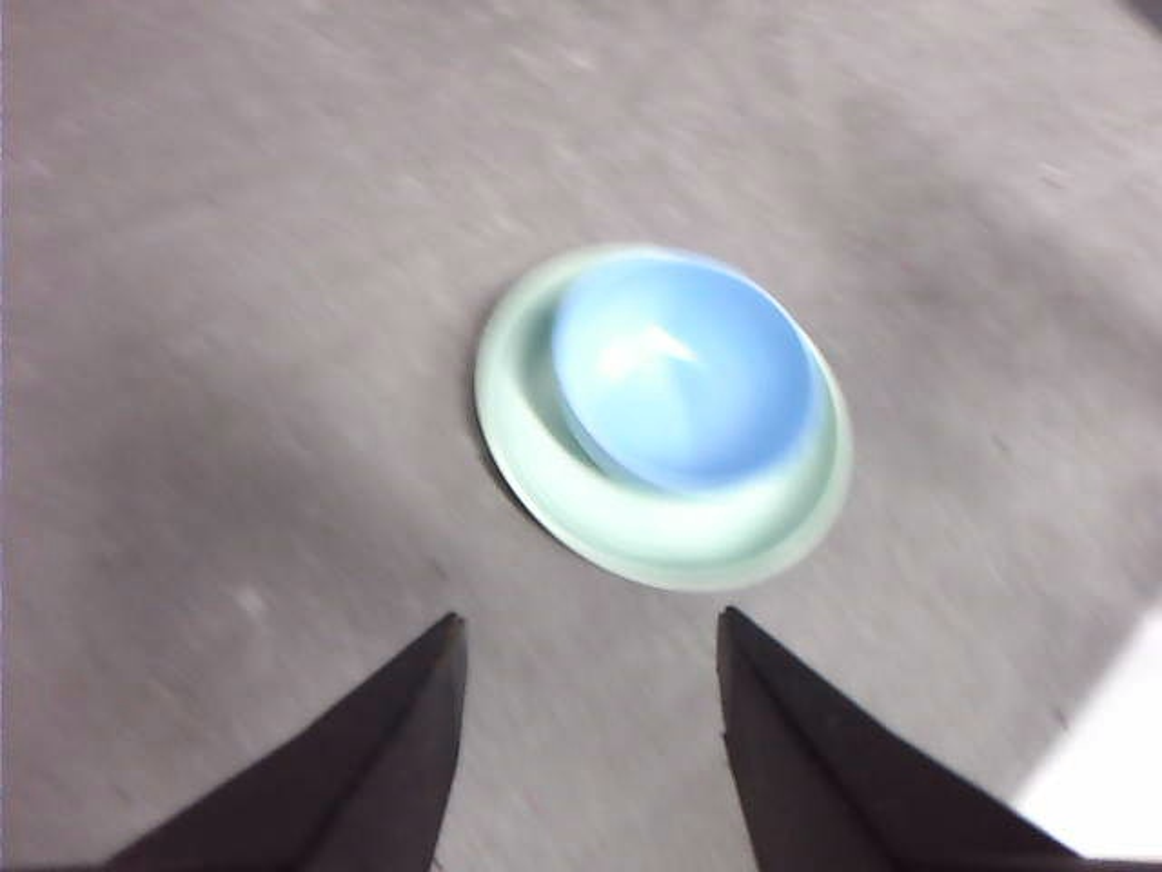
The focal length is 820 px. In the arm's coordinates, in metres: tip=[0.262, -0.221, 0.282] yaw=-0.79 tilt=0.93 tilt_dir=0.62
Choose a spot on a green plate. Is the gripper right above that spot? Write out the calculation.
Green plate: pixel (723, 540)
Spot straight below the gripper: (468, 838)
Gap right in the picture ~ 0.118 m
Gap up in the picture ~ 0.139 m
Picture right, in the arm's axes = (cos(yaw), sin(yaw)) = (cos(-0.79), sin(-0.79)) = (0.704, -0.710)
Picture up, in the arm's axes = (-sin(yaw), cos(yaw)) = (0.710, 0.704)
Move = gap right * picture right + gap up * picture up = 0.118 * (0.704, -0.710) + 0.139 * (0.710, 0.704) = (0.182, 0.014) m
Target = tip + move = (0.262, -0.221) + (0.182, 0.014) = (0.444, -0.207) m
Length of the move = sqrt(0.182**2 + 0.014**2) = 0.183 m
Lined up (within 0.02 m)? 0.183 >= 0.02, so no
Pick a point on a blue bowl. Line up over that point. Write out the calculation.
Blue bowl: pixel (687, 376)
Spot straight below the gripper: (468, 838)
Gap right in the picture ~ 0.103 m
Gap up in the picture ~ 0.235 m
Picture right, in the arm's axes = (cos(yaw), sin(yaw)) = (cos(-0.79), sin(-0.79)) = (0.704, -0.710)
Picture up, in the arm's axes = (-sin(yaw), cos(yaw)) = (0.710, 0.704)
Move = gap right * picture right + gap up * picture up = 0.103 * (0.704, -0.710) + 0.235 * (0.710, 0.704) = (0.239, 0.092) m
Target = tip + move = (0.262, -0.221) + (0.239, 0.092) = (0.501, -0.129) m
Length of the move = sqrt(0.239**2 + 0.092**2) = 0.256 m
Already lined up (within 0.02 m)? 0.256 >= 0.02, so no
